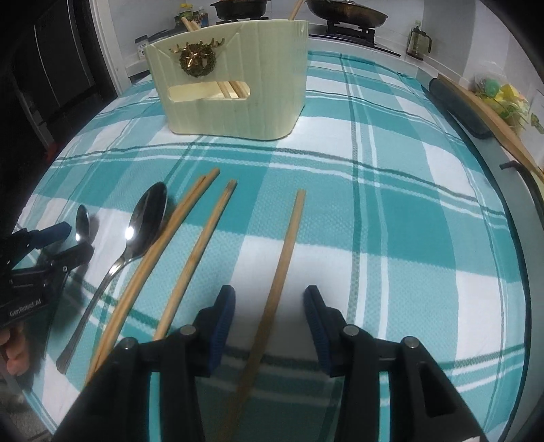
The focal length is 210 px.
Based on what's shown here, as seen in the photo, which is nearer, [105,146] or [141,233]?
[141,233]

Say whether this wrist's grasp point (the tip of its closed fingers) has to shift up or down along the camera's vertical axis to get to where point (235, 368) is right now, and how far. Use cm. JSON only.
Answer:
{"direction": "down", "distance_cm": 4.0}

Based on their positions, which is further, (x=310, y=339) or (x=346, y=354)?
(x=310, y=339)

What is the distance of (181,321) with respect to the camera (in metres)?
0.116

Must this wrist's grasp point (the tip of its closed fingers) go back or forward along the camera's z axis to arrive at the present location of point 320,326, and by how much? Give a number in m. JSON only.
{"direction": "back", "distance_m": 0.045}

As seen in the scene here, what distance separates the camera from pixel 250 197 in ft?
0.526

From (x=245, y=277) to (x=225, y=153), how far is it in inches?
4.86

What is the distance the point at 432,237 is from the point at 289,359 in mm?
146

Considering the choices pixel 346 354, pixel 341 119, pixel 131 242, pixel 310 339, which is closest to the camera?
pixel 346 354

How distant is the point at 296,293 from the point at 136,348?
9.3 centimetres

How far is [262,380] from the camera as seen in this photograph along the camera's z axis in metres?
0.098

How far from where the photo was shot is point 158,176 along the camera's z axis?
180mm

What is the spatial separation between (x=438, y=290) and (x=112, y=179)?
0.336 m

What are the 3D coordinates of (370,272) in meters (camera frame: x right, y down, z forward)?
(0.068, 0.025, 0.126)

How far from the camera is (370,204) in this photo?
15.3 cm

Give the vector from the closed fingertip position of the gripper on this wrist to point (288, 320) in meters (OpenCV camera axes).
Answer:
(0.011, 0.013, -0.014)

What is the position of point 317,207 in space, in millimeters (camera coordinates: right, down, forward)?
(37, -21, 154)

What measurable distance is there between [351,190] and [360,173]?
0.025 m

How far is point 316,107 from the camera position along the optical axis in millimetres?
231

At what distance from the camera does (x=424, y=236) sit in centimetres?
13.6

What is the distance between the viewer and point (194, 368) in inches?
2.53

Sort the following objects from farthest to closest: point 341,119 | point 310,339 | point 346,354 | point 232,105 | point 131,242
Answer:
point 341,119 → point 232,105 → point 131,242 → point 310,339 → point 346,354

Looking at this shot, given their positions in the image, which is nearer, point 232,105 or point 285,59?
point 285,59

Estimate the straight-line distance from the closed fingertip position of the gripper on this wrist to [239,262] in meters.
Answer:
0.027

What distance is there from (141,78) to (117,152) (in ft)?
2.152

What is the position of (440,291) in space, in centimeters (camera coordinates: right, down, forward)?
(12.9, 4.2, 11.2)

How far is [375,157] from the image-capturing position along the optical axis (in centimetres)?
18.1
